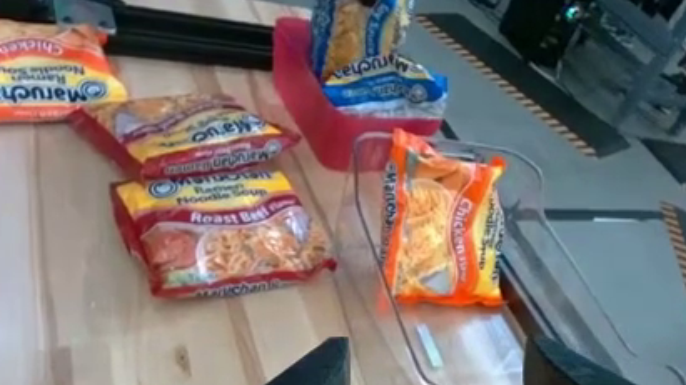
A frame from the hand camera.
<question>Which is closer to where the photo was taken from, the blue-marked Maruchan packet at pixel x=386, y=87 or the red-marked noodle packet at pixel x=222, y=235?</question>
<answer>the red-marked noodle packet</answer>
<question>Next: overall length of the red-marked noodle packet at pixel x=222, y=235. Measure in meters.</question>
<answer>0.140 meters</answer>
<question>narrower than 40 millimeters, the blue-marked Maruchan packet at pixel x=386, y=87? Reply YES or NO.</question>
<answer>NO</answer>
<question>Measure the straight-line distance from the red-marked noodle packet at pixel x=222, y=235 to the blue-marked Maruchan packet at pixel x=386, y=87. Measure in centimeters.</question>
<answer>22.9 centimeters</answer>
